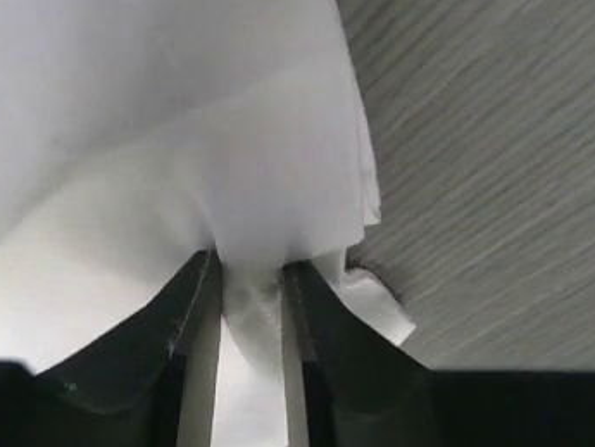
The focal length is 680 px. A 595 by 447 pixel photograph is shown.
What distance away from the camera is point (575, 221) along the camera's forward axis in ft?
0.465

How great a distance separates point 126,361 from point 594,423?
0.063 meters

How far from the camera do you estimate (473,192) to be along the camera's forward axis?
13.9 centimetres

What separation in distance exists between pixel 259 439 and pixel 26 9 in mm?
125

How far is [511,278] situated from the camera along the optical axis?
0.151 m

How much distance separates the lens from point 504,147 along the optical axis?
133 millimetres

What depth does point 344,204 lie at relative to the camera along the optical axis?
14.1cm

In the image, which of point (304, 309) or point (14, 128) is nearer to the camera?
point (304, 309)

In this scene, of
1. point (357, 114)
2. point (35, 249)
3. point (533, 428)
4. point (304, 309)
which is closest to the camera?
point (533, 428)

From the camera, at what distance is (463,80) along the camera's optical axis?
0.413 ft

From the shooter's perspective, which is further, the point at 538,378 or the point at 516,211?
the point at 516,211

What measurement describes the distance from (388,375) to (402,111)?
2.46 inches

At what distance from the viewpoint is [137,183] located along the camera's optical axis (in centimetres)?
14.2

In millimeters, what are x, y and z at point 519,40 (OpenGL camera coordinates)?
(39, 33, -121)

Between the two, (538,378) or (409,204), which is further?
(409,204)

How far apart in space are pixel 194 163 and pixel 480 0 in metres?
0.063

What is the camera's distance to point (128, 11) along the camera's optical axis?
0.120 metres

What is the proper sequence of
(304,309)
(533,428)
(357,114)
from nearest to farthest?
1. (533,428)
2. (304,309)
3. (357,114)

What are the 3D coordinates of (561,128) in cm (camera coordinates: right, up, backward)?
(5.0, 1.8, -13.0)

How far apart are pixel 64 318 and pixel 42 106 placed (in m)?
0.059

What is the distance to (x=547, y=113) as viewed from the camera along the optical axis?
128 mm

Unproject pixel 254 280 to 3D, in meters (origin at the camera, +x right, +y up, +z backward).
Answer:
(-0.010, -0.013, -0.154)

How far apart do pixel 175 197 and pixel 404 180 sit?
0.158 ft
